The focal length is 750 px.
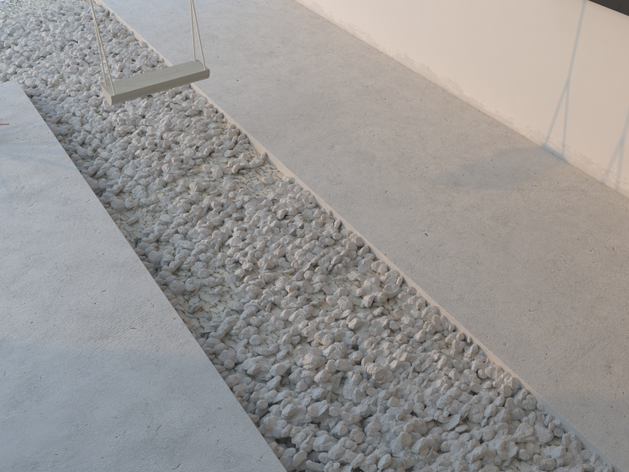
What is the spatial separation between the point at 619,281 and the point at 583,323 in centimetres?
29

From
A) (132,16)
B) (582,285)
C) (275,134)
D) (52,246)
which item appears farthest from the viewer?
(132,16)

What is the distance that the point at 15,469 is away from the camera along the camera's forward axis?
2.09 m

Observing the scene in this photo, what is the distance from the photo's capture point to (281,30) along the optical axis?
15.5 ft

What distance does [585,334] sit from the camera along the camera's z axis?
2542 millimetres

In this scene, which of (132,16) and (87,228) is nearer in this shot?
(87,228)

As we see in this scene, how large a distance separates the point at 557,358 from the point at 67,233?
75.2 inches

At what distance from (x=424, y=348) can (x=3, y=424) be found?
1376mm

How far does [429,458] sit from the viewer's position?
7.16 feet

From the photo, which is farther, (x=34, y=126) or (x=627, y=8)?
(x=34, y=126)

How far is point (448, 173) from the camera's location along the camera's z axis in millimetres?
3370

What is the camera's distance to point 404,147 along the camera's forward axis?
3555mm

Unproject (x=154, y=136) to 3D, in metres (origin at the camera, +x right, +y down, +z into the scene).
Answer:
(-0.80, -0.49, 3.78)

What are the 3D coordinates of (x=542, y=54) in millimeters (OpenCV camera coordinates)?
(996, -791, 3342)

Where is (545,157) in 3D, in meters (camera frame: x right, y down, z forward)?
(1.05, -0.36, 3.45)

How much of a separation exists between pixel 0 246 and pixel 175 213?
2.38 ft

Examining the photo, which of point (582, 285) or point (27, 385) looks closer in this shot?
point (27, 385)

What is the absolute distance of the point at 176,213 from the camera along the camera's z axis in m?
3.22

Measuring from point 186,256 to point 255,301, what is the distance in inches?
15.5

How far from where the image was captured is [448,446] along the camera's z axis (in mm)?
2212

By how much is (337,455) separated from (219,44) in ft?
10.1

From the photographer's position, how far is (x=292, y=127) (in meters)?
3.74

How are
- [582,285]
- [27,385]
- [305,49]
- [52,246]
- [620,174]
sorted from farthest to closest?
1. [305,49]
2. [620,174]
3. [52,246]
4. [582,285]
5. [27,385]
